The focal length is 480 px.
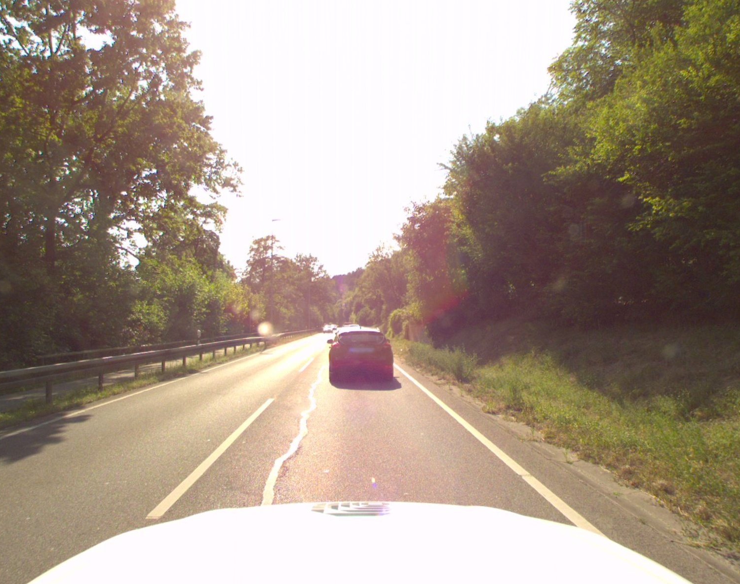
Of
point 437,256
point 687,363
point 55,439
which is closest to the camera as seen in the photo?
point 55,439

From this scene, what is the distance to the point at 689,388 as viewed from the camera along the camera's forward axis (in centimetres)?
713

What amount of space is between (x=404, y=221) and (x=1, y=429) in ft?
68.0

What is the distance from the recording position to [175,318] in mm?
25650

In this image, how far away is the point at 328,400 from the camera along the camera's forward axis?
9475 millimetres

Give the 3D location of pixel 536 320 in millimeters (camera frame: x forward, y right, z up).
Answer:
(17972, 6047, -1086)

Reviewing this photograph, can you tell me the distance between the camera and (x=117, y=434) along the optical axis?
255 inches

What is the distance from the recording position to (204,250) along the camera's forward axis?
4831cm

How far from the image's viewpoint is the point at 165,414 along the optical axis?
8046 millimetres

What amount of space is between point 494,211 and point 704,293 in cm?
796

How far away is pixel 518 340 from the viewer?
15.6 metres

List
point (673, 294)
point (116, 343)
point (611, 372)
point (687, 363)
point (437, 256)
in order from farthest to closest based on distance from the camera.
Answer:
1. point (437, 256)
2. point (116, 343)
3. point (673, 294)
4. point (611, 372)
5. point (687, 363)

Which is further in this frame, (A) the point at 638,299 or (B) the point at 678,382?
(A) the point at 638,299

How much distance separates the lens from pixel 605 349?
10.3 m

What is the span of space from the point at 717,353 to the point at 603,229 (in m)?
3.64

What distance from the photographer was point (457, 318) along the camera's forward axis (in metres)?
23.7

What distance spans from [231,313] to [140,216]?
2147 cm

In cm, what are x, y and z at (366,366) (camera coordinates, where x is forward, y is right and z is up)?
(1232, -13, -193)

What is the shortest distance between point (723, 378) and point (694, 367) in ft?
1.71

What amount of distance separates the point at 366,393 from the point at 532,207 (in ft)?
24.5

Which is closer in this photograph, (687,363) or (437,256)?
(687,363)

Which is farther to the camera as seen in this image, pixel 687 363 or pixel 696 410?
pixel 687 363

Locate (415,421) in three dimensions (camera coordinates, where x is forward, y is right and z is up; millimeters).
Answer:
(7393, 680, -2005)
